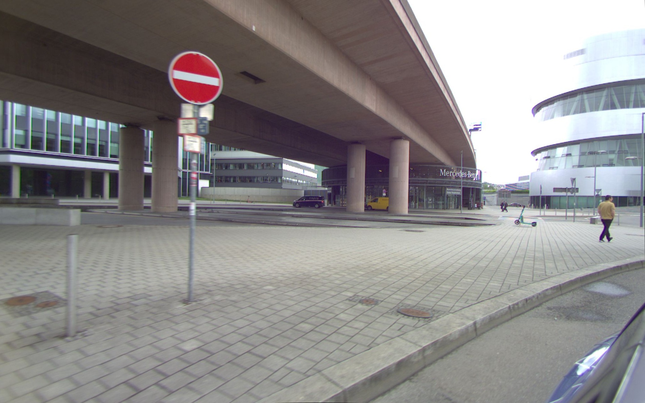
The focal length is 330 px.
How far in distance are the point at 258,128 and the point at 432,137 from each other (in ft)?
78.1

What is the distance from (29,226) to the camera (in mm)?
9687

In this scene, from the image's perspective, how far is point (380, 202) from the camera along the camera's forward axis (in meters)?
48.6

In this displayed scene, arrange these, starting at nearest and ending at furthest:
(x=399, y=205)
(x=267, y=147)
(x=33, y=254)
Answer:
(x=33, y=254) → (x=399, y=205) → (x=267, y=147)

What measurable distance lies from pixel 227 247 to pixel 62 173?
205ft

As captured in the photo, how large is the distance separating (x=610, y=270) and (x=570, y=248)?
3.01m

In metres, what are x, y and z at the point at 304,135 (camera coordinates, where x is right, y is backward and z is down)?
(-1.85, -45.01, -8.11)

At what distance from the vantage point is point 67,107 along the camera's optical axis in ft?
81.9

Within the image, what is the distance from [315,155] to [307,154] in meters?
1.76

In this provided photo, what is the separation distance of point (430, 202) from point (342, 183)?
20075 millimetres

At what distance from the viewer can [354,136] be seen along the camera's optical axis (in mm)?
34789

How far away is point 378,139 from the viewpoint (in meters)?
36.6

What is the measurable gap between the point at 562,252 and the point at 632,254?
183 cm

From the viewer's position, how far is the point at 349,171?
3631 centimetres

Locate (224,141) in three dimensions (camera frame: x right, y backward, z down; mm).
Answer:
(-11125, -39413, -6335)

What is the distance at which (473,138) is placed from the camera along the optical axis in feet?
180

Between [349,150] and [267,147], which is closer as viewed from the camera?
[349,150]

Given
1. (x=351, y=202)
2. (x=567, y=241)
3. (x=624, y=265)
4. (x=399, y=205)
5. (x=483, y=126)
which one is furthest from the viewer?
(x=483, y=126)

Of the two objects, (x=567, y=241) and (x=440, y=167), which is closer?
(x=567, y=241)

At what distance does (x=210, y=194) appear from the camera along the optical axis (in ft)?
225

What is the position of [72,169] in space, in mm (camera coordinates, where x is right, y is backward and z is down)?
(-41011, -55703, -4517)

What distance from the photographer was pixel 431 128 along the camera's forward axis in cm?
4204

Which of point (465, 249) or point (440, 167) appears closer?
point (465, 249)
